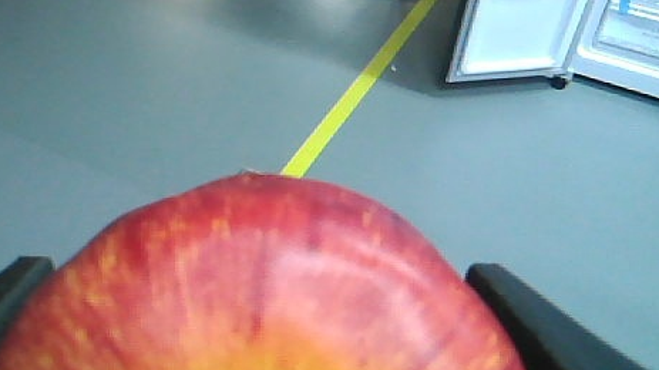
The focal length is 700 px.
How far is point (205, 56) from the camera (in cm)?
223.4
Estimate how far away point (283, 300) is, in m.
0.085
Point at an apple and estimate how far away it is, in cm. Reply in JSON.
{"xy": [259, 336], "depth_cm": 8.3}
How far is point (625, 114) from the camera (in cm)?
206.3
